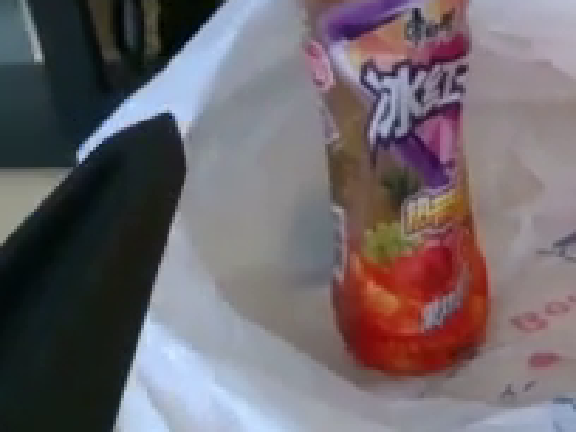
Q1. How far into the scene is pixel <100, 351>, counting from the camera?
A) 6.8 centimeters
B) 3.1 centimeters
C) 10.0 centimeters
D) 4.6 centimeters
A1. C) 10.0 centimeters

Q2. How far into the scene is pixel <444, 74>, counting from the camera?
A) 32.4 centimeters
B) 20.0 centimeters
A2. A) 32.4 centimeters

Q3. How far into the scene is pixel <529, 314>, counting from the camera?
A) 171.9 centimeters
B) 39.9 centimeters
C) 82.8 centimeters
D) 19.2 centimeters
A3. B) 39.9 centimeters

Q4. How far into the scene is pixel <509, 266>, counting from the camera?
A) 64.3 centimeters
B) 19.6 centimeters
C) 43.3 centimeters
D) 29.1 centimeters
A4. C) 43.3 centimeters

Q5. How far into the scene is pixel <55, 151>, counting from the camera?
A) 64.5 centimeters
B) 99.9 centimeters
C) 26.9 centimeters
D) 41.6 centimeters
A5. A) 64.5 centimeters

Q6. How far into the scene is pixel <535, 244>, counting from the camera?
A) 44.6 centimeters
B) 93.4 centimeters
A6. A) 44.6 centimeters

